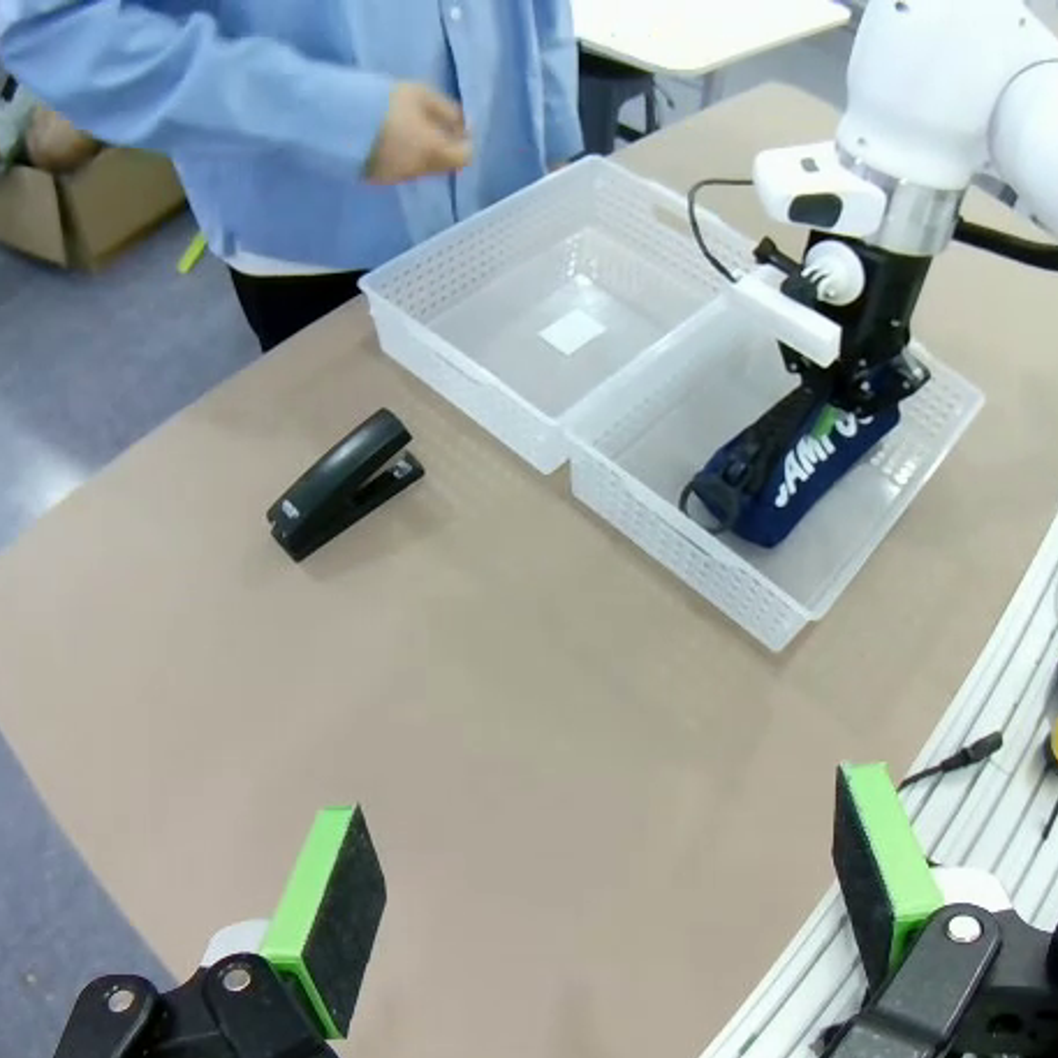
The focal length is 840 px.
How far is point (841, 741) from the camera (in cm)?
53.4
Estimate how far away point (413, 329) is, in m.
0.61
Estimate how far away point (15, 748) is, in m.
0.49
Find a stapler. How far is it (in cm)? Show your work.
Location: (348, 482)
Opposite edges: (273, 537), (410, 434)
Size in the image = sqrt((410 - 273)**2 + (537 - 434)**2) = 171 px
Physical size ~ 11.9 cm
Depth = focal length * physical size / size in the image = 840 * 11.9 / 171 = 58.5 cm
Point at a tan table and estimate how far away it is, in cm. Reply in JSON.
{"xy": [491, 744], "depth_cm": 52.0}
